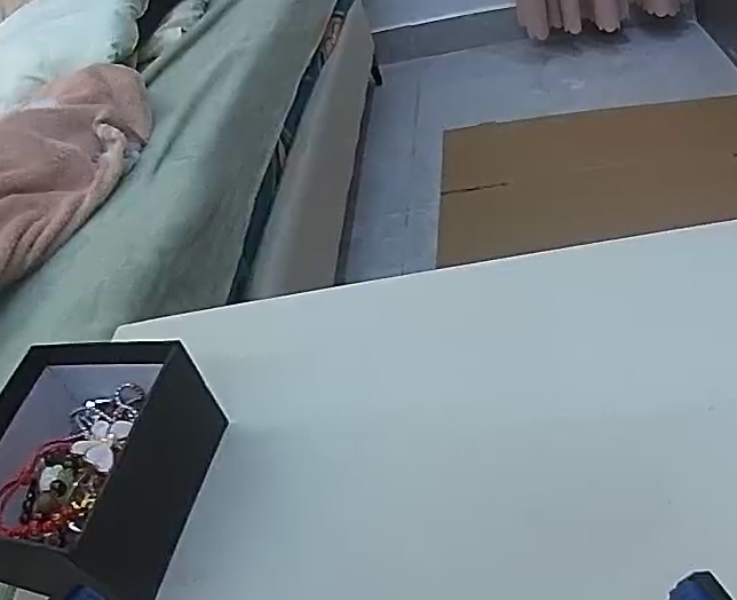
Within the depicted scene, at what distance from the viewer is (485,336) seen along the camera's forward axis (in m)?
0.355

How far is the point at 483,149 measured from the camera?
4.534 feet

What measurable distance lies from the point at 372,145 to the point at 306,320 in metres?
1.172

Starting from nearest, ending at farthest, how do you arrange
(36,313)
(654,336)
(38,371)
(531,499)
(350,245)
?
1. (531,499)
2. (654,336)
3. (38,371)
4. (36,313)
5. (350,245)

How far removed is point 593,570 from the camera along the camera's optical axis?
9.64 inches

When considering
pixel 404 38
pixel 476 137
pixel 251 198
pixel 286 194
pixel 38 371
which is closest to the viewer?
pixel 38 371

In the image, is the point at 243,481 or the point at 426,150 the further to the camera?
the point at 426,150

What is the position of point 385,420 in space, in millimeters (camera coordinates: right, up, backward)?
(8, -57, -332)

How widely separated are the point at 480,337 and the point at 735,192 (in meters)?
0.933

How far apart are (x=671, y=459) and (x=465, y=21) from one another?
168.6cm

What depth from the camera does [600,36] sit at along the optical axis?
1671 mm

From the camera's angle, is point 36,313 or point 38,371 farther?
point 36,313

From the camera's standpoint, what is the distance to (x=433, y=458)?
308mm

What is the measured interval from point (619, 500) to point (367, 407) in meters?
0.132

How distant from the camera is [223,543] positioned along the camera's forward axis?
30.4 cm

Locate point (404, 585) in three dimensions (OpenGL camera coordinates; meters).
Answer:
(0.014, -0.113, -0.264)

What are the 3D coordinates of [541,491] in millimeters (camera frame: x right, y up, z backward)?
(72, -78, -278)

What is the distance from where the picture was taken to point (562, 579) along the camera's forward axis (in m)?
0.246

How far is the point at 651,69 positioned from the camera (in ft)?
4.822

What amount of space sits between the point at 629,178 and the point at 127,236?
91.2 cm

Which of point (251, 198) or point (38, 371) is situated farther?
point (251, 198)

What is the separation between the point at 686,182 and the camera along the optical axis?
1.128m

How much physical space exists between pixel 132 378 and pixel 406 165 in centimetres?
111.9
